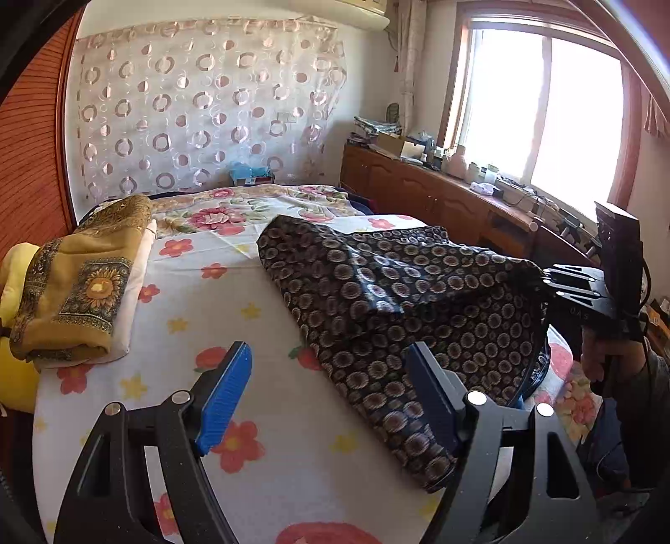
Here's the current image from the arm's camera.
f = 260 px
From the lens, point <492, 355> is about 194 millimetres away.
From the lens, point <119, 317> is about 188 millimetres away.
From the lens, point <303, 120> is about 1799 millimetres away.
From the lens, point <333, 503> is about 121 millimetres away.
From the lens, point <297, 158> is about 1984 millimetres away.
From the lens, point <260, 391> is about 186 millimetres away.
